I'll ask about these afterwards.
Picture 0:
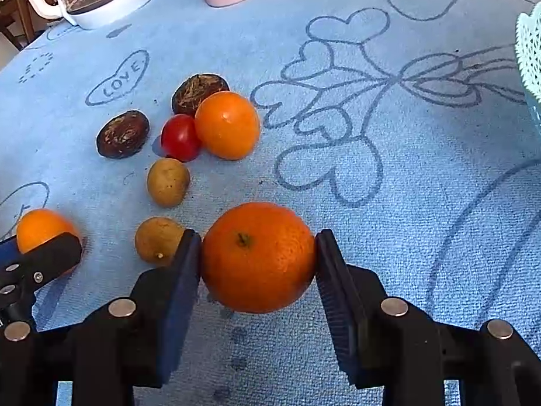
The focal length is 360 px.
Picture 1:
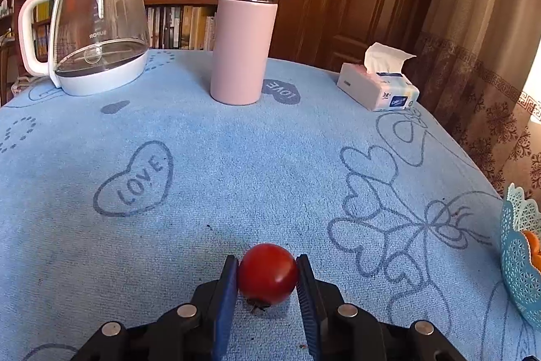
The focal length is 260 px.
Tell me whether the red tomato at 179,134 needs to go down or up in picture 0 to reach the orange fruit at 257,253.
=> Down.
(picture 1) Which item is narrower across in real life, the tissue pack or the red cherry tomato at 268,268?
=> The red cherry tomato.
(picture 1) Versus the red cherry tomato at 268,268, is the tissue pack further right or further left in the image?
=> Right.
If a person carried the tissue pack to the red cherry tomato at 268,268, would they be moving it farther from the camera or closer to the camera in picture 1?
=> Closer.
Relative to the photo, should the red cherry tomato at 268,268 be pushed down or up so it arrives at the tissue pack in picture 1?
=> Up.
